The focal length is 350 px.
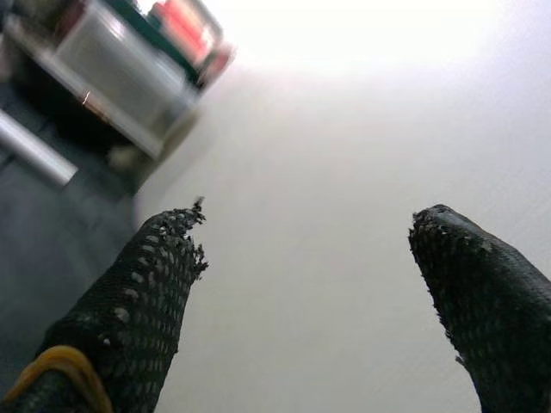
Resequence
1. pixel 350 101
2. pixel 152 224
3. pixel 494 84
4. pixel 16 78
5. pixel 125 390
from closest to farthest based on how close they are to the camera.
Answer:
pixel 125 390 < pixel 152 224 < pixel 494 84 < pixel 350 101 < pixel 16 78

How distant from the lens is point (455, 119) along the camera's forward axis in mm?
346

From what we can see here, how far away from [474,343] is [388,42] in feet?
1.653

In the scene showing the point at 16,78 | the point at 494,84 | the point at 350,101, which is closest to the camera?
the point at 494,84

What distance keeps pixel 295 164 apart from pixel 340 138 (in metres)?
0.069

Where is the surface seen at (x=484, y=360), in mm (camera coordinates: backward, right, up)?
(-71, 43, -32)

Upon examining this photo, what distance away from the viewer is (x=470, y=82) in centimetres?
36.1

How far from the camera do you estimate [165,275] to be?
7.4 cm

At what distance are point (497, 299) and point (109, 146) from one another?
0.903 meters

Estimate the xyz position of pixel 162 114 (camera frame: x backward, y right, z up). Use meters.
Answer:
(-0.808, -0.255, 0.206)

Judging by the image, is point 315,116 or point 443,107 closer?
point 443,107

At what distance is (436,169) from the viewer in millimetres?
326

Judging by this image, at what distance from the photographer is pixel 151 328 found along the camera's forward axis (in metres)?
0.067

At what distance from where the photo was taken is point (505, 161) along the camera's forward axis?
0.946 feet

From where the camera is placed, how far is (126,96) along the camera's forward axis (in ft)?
2.544

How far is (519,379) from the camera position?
2.44 inches

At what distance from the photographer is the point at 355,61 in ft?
1.708

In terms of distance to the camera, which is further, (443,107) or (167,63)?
(167,63)

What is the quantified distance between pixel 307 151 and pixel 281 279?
185 millimetres

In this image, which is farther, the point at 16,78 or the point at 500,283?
the point at 16,78

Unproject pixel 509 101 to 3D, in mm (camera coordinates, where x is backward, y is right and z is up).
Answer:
(-318, 216, 93)

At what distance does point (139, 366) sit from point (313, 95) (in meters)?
0.530

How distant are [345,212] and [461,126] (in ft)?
0.457
